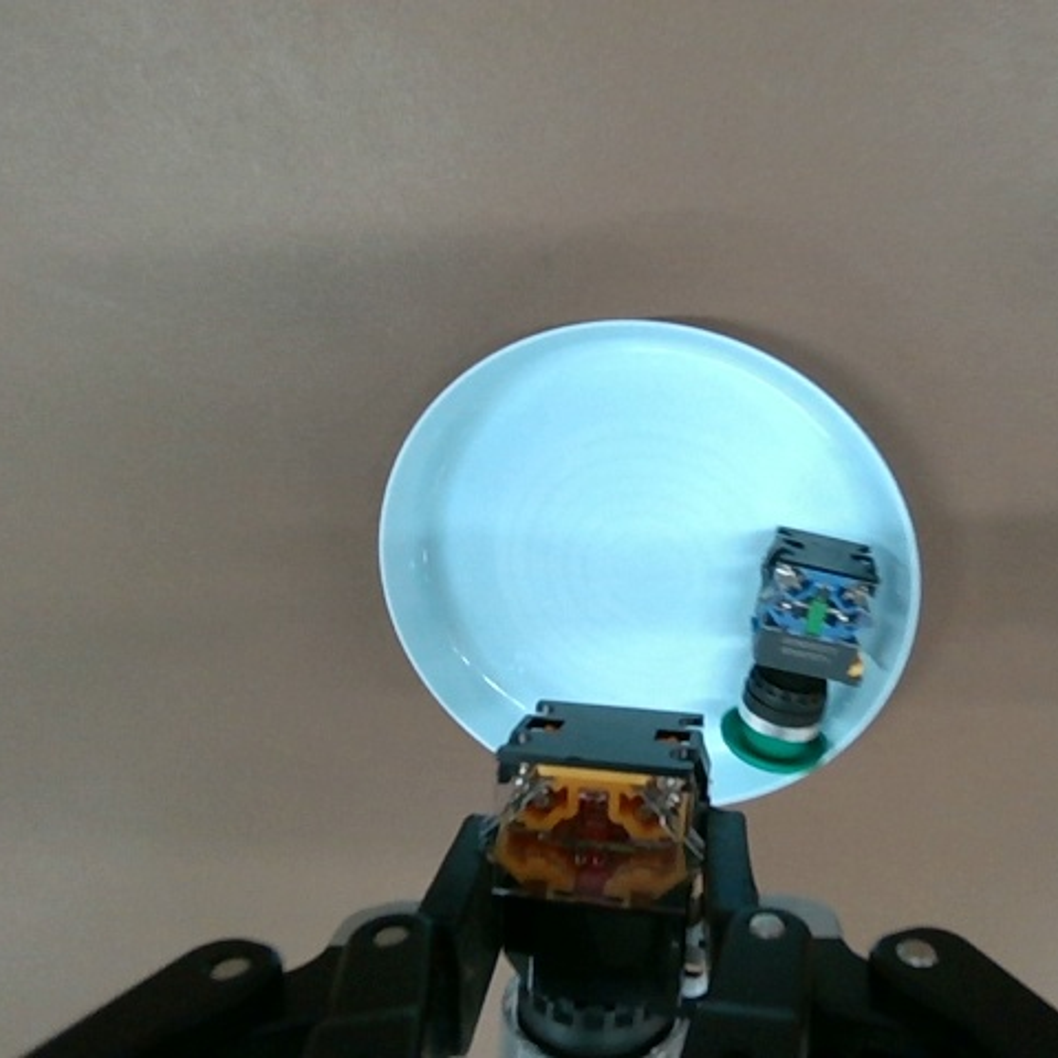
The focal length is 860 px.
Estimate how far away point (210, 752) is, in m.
0.379
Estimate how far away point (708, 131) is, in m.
0.248
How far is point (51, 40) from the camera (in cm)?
26.5
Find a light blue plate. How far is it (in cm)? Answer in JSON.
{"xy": [587, 530], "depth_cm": 30.3}
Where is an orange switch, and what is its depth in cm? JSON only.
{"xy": [596, 821], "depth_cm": 14.0}
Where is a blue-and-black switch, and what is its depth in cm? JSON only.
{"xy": [807, 627], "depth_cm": 27.5}
